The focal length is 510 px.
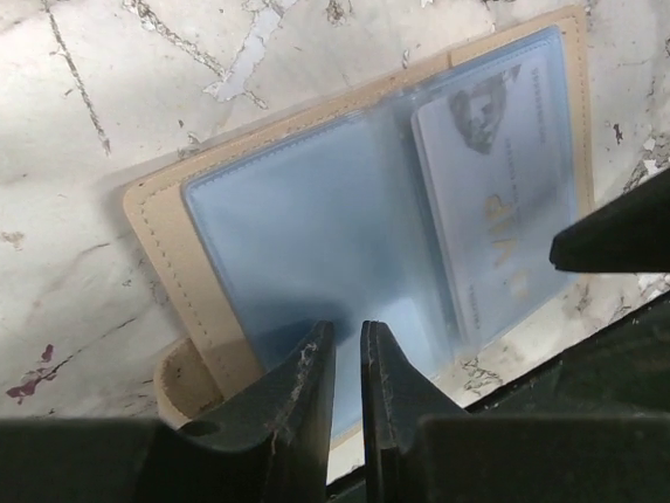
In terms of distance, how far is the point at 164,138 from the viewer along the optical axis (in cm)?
12.3

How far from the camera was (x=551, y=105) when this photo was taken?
0.177 m

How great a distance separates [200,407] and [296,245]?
5.2cm

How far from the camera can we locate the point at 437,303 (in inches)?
6.87

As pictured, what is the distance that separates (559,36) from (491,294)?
0.094 m

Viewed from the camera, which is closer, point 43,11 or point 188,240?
point 43,11

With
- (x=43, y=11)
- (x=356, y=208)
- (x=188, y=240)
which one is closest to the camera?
(x=43, y=11)

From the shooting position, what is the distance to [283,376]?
0.326ft

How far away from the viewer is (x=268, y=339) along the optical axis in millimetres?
145

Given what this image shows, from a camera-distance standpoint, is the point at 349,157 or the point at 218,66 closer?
the point at 218,66

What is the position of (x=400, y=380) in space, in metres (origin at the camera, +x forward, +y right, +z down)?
(0.094, 0.012, 0.024)

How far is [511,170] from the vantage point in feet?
0.572

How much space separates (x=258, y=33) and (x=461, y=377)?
0.460 feet

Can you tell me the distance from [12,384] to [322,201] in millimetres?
86

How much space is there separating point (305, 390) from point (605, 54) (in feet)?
0.584

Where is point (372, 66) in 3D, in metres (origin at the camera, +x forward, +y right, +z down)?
(0.144, 0.011, -0.052)

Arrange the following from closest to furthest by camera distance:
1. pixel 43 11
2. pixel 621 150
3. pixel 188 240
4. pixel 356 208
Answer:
pixel 43 11, pixel 188 240, pixel 356 208, pixel 621 150

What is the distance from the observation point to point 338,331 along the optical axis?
6.19 inches

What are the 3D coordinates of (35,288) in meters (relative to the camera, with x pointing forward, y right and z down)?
(0.118, -0.066, 0.008)

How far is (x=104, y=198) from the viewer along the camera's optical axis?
0.393ft

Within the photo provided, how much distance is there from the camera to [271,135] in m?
0.134

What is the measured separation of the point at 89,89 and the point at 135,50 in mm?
13

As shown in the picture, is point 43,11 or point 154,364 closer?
point 43,11
